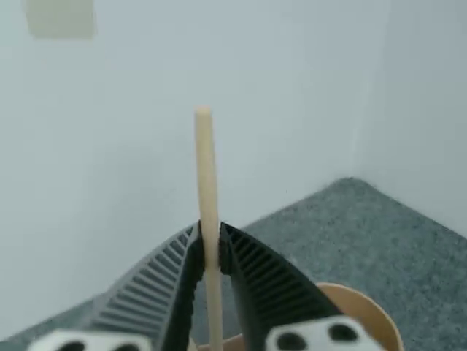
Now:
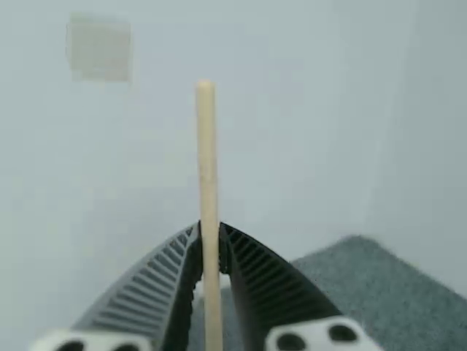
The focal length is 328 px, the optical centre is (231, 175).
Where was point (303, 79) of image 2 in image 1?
[285, 20]
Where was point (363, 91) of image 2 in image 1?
[350, 28]
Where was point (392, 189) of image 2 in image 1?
[383, 129]
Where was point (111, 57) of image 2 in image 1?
[72, 13]
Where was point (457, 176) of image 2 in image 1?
[447, 112]
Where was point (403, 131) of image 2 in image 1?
[393, 69]
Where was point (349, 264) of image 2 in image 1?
[340, 206]
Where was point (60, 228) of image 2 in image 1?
[48, 195]
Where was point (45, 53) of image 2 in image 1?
[2, 16]
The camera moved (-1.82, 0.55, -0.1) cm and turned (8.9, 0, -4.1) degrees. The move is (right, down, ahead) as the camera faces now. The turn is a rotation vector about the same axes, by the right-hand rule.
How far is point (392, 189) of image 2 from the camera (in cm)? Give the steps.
In image 1: (383, 129)
Lens distortion: small
Without the rotation = (383, 129) rotated by (-8.9, 0, 4.1) degrees = (383, 191)
Shift in x = 383 − 392 = -9 px, too small to triangulate
Depth by eye ≈ 63.6 cm
